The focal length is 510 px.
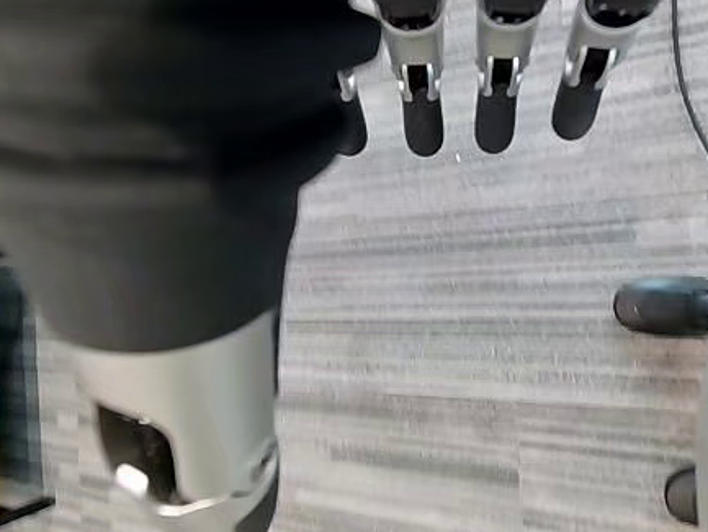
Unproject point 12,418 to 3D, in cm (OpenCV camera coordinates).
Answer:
(-66.2, 29.5, 106.5)

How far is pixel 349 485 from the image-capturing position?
2.338ft

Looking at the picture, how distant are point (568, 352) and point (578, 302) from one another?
0.059 meters

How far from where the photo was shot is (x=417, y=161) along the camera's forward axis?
25.64 inches

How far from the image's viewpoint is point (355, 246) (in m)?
0.698

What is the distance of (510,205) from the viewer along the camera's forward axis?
59.8cm

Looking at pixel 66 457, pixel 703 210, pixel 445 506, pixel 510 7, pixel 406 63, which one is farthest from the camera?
pixel 66 457

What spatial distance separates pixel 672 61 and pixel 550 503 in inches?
19.97

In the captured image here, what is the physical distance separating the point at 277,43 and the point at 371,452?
27.70 inches

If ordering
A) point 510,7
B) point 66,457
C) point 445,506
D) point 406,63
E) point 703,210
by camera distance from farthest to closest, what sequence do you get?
point 66,457 → point 445,506 → point 703,210 → point 406,63 → point 510,7

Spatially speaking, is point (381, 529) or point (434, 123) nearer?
point (434, 123)

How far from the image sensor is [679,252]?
20.34 inches

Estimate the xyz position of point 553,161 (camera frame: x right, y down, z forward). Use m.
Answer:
(0.230, -0.121, 0.574)

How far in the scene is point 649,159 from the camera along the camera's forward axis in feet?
1.728

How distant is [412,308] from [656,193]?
311mm

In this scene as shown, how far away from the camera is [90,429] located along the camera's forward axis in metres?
0.954

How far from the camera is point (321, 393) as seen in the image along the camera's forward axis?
729 mm

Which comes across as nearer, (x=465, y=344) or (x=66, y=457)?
(x=465, y=344)

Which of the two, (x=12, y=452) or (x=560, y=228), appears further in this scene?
(x=12, y=452)

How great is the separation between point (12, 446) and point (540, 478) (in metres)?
1.007

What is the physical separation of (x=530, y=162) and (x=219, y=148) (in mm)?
594

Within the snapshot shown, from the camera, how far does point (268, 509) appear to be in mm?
93

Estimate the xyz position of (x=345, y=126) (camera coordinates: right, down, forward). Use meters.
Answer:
(-0.001, -0.017, 0.064)
